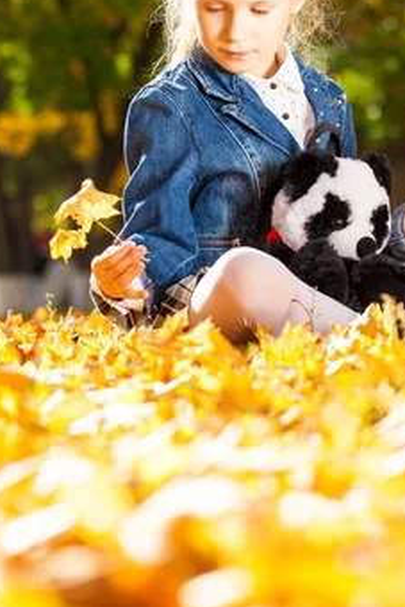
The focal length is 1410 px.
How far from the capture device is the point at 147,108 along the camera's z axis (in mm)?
4343

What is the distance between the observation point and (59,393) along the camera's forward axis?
2.48 meters

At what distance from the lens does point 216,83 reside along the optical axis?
441 centimetres

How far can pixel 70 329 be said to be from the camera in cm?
436

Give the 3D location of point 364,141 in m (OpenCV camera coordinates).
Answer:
(2.92, -2.90, 25.19)

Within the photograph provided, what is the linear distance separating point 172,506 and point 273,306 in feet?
7.68

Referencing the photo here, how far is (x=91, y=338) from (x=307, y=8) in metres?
1.79

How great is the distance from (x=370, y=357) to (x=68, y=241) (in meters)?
1.49

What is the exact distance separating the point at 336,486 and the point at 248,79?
3.01m

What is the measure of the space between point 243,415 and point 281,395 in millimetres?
102

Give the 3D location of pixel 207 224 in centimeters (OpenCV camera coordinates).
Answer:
(2, -24, 434)

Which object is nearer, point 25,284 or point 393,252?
point 393,252

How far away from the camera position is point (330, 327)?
12.4 ft

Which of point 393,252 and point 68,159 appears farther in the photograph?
point 68,159

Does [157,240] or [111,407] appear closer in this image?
[111,407]

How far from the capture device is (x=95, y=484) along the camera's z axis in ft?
4.77

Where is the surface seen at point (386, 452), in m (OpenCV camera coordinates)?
(0.24, 0.19, 1.83)

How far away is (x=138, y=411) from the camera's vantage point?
2.29 metres

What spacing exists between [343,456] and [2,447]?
0.46 metres

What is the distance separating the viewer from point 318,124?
15.1ft

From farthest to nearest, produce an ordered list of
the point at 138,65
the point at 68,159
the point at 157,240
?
the point at 68,159 → the point at 138,65 → the point at 157,240

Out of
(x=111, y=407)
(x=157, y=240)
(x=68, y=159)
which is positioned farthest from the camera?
(x=68, y=159)

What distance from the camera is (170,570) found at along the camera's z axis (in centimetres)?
128
